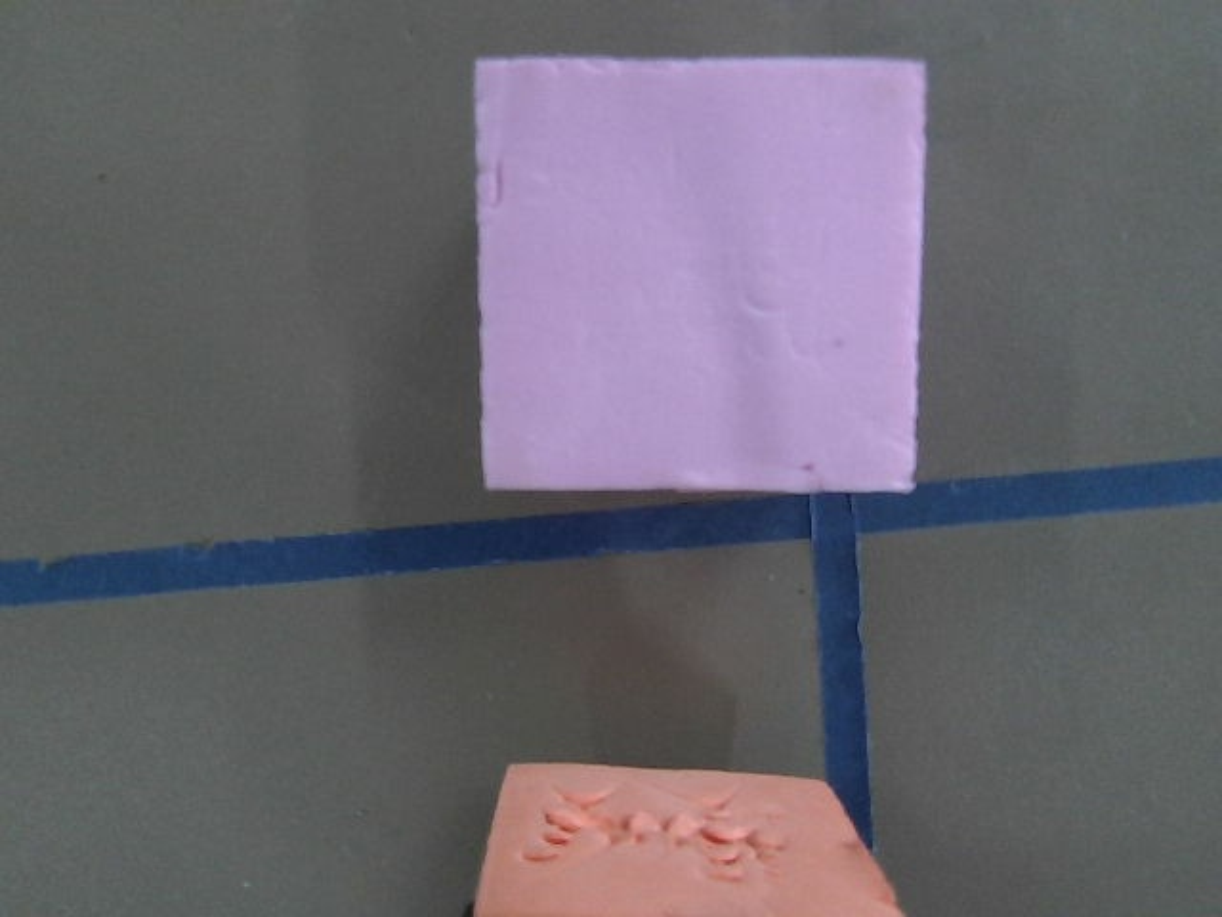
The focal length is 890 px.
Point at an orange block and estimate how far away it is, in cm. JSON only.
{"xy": [671, 851], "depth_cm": 13.8}
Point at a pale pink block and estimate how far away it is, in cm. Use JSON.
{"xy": [697, 274], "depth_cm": 12.3}
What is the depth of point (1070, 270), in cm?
18.3
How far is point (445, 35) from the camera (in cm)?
17.3
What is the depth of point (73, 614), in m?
0.183
